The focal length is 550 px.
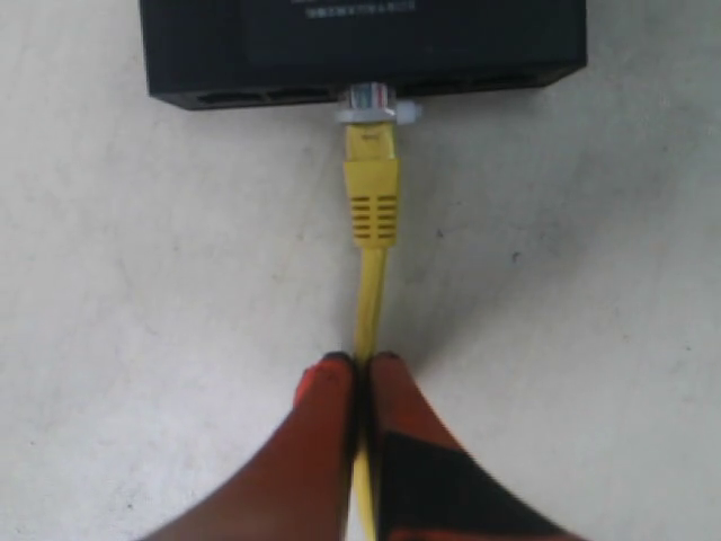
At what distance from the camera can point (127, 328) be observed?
0.13m

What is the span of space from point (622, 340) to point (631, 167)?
0.04 meters

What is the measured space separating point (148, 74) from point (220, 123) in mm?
30

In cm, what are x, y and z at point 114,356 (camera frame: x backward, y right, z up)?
(-13.3, -5.8, -2.6)

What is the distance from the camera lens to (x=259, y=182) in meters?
0.13

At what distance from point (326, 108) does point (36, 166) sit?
0.222 feet

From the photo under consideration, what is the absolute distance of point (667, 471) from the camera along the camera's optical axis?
0.443 ft

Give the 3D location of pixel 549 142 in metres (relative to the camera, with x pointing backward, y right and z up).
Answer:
(-0.127, 0.043, 0.023)

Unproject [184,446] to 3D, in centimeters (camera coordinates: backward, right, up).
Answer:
(-13.5, -4.2, -4.9)

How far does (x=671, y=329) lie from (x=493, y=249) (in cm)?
4.6

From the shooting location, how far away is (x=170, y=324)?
132mm

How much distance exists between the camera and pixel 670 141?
0.13 metres

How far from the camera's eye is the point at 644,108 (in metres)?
0.13

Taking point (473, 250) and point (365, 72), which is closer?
point (365, 72)

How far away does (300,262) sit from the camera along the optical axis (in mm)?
130

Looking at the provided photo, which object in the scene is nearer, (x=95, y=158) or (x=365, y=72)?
(x=365, y=72)

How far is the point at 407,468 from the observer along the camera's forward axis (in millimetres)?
75

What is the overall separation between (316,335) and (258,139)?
0.157ft

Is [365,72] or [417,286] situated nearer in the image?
[365,72]

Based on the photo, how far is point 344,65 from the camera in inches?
3.81

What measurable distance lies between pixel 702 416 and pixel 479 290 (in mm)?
61
